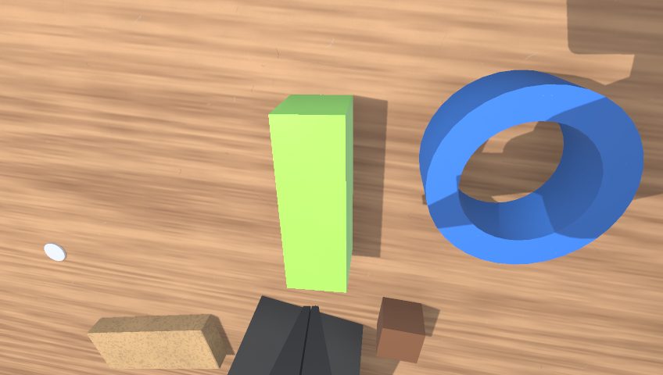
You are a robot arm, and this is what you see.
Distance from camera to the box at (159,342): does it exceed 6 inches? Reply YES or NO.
YES
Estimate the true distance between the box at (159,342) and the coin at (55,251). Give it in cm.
13.7 centimeters
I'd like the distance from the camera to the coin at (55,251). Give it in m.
0.346 meters
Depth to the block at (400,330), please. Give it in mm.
285 millimeters
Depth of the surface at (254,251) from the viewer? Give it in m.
0.313 meters
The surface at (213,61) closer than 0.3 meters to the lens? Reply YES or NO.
YES
